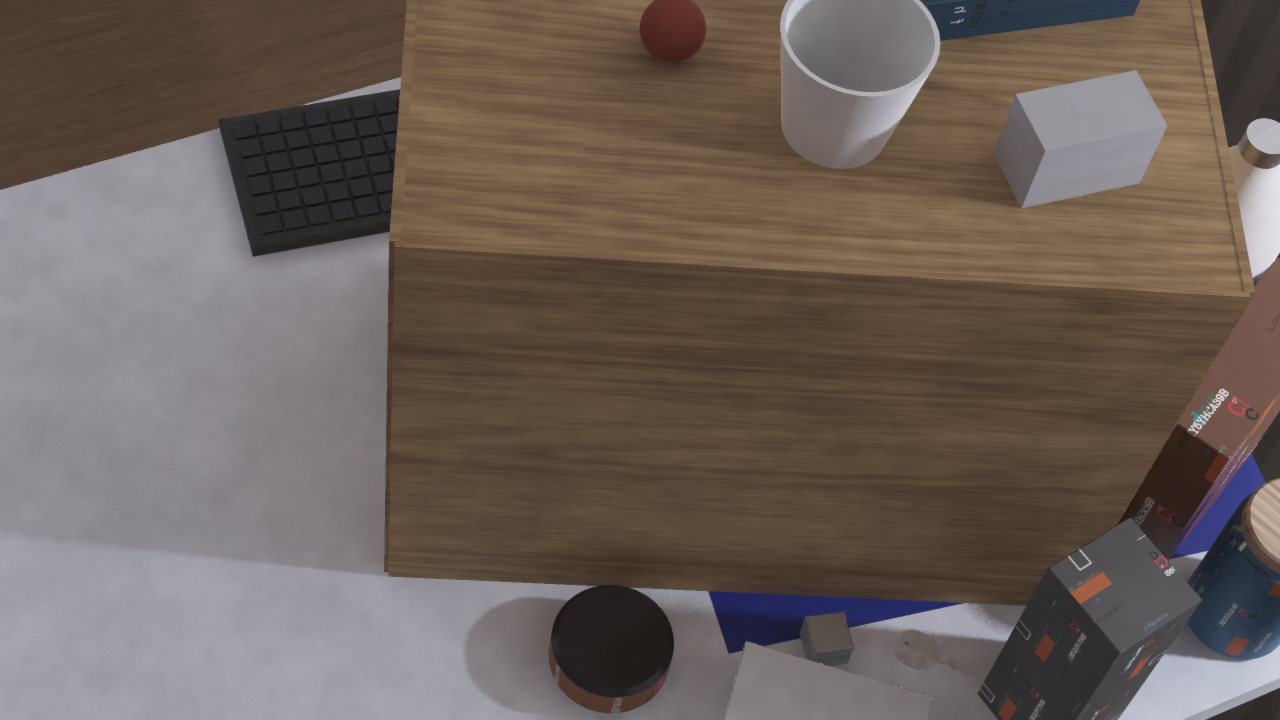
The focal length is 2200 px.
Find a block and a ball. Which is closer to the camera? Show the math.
Block: pixel (827, 639), depth: about 153.5 cm
Ball: pixel (672, 29), depth: about 128.8 cm
Comparison: 128.8 < 153.5
Closer: ball
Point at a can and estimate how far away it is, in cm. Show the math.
Pixel: (611, 648)
Endpoints: (549, 649), (673, 649)
Apparent size = 673 - 549 = 124 px
True size: about 8.5 cm
Depth = focal length * true size / apparent size = 2200 * 8.5 / 124 = 150.8 cm
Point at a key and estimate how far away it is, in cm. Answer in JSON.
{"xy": [924, 653], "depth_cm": 156.5}
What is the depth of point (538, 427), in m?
1.388
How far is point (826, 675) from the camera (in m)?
1.512
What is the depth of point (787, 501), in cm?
146.8
